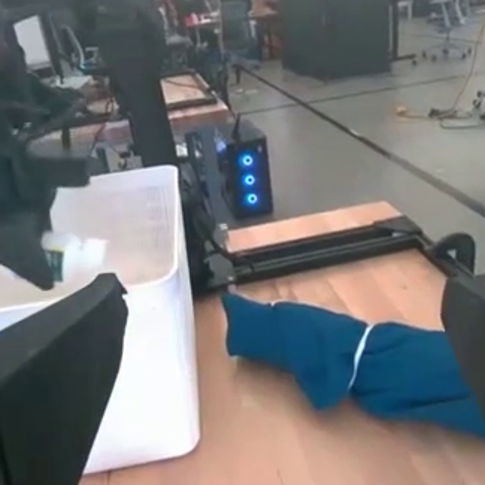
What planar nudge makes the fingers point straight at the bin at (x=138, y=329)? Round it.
Shift 0.10 m to the left and 0.17 m down.
